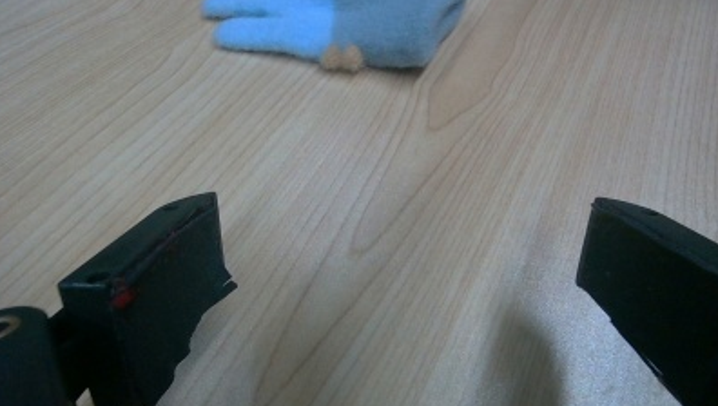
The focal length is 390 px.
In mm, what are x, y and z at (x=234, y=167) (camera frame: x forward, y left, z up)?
(144, 45, 13)

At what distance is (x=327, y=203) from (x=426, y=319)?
5.0 centimetres

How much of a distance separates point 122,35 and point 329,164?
141 mm

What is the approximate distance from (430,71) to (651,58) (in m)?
0.095

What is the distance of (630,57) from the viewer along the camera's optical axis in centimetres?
16.7

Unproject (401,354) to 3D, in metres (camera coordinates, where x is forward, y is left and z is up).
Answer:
(0.105, -0.011, -0.040)

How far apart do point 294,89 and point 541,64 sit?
0.106 meters

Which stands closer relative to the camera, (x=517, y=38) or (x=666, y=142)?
(x=666, y=142)

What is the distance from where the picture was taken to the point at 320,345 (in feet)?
0.352

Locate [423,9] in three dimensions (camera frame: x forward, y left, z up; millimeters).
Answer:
(159, -26, 79)

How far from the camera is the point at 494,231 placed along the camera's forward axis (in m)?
0.124

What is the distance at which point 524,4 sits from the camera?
193 mm

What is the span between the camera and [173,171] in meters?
0.145

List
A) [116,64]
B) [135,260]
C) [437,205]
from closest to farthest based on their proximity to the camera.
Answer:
[135,260] < [437,205] < [116,64]

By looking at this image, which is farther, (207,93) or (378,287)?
(207,93)

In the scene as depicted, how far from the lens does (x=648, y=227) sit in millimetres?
72

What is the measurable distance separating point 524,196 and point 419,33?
77 millimetres

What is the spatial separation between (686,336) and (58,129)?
209 millimetres

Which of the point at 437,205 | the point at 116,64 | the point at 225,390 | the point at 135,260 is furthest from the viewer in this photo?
the point at 116,64

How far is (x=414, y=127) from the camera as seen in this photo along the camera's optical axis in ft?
0.494

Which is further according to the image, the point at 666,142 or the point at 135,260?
the point at 666,142

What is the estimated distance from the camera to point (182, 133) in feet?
0.511

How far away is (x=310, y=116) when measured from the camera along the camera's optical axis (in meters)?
0.157
